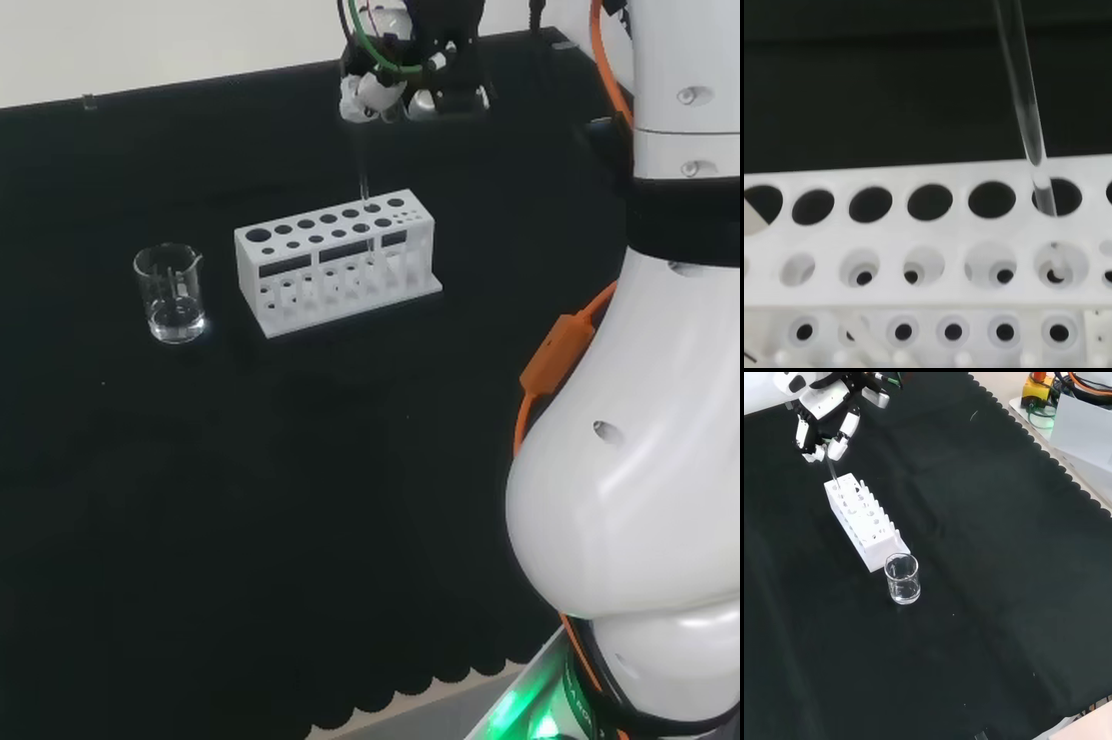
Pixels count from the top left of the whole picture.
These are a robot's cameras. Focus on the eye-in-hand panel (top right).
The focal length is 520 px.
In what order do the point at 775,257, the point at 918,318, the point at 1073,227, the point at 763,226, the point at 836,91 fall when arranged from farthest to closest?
the point at 836,91
the point at 918,318
the point at 763,226
the point at 775,257
the point at 1073,227

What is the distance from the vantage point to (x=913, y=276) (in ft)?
0.727

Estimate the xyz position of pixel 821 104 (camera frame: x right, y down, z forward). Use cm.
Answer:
(-8.4, -6.3, 41.2)

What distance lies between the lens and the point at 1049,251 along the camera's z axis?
20.9 centimetres

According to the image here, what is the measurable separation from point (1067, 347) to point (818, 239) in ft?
0.450

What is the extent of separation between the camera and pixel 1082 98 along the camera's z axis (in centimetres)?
36.3

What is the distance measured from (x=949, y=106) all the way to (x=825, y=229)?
178mm

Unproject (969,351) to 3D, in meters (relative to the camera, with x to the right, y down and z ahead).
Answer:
(0.022, 0.089, 0.275)

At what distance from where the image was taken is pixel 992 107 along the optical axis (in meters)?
0.375

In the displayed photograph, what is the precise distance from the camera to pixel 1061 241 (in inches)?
8.25

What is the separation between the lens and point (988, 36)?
41.8 centimetres

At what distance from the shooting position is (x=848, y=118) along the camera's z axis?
398mm

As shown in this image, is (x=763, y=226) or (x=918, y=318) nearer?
(x=763, y=226)

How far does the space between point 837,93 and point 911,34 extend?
0.083m

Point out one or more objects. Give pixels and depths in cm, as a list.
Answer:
- white test tube rack (942, 263): 22.0 cm

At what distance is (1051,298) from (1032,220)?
3.5 cm

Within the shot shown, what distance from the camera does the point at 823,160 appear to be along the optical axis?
37.8cm

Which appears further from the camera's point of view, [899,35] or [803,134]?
[899,35]
